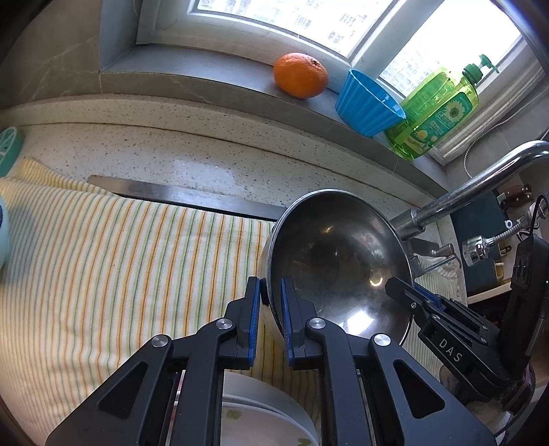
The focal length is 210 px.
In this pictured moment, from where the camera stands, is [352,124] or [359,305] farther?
[352,124]

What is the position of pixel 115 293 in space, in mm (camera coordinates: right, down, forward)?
(-129, 55, 135)

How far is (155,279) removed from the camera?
0.508 feet

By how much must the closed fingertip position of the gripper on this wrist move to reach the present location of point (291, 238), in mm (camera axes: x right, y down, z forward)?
(17, -26, 34)

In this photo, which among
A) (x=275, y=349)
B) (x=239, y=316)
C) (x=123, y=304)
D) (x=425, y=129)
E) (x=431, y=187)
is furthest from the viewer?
(x=431, y=187)

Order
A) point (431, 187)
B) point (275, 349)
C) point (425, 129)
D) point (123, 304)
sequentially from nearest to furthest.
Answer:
point (123, 304) → point (275, 349) → point (425, 129) → point (431, 187)

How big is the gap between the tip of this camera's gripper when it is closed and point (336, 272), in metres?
0.076

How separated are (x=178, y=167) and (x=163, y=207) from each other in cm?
8.2

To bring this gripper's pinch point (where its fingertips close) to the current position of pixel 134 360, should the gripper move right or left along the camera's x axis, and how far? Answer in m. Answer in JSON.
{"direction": "left", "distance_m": 0.046}

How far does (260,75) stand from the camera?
0.247 meters

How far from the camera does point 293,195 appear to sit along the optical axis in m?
0.290

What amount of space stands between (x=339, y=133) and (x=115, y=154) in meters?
0.321

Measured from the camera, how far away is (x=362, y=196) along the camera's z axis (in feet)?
1.163

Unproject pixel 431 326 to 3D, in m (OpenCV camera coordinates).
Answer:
(0.105, 0.064, 0.097)

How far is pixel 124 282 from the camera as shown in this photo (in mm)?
142

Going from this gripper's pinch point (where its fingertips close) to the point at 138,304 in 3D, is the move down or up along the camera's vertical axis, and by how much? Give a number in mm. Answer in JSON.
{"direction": "down", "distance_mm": 28}

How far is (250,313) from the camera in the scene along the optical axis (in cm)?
8.6

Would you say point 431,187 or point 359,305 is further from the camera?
point 431,187

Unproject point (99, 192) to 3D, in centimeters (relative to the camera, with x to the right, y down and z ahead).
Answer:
(-19.5, -4.0, 18.0)

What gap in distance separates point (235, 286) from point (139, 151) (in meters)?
0.214

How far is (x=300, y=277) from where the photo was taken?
16.6 cm

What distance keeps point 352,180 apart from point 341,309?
0.262m

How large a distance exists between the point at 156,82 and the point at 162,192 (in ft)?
0.489

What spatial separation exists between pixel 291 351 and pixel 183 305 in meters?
0.120

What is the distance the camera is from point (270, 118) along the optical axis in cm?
26.2

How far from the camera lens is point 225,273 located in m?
0.181

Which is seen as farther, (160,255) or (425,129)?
(425,129)
